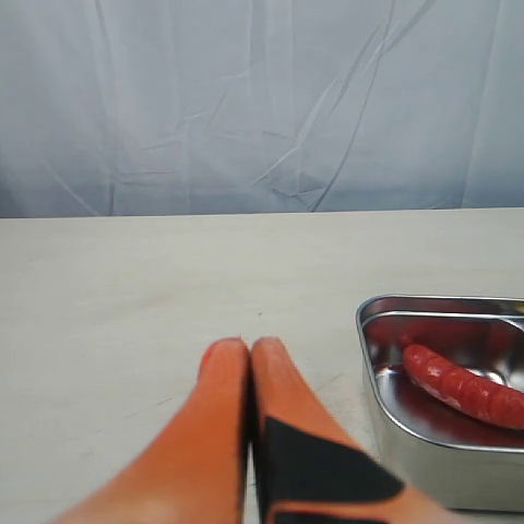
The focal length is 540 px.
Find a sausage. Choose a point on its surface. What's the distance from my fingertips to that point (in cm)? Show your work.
Where the fingertips would meet: pixel (250, 381), depth ≈ 12.0 cm
Sausage: pixel (498, 404), depth ≈ 37.2 cm
Forward = object depth − fingertip depth = 37.2 − 12.0 = 25.2 cm
Right of the fingertips ≈ 17.3 cm
Down from the fingertips ≈ 8.2 cm
Total distance = √(forward² + right² + down²) = √(25.2² + 17.3² + 8.2²) = 31.6 cm
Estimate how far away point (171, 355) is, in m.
0.449
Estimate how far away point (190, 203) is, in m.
0.779
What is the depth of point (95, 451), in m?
0.360
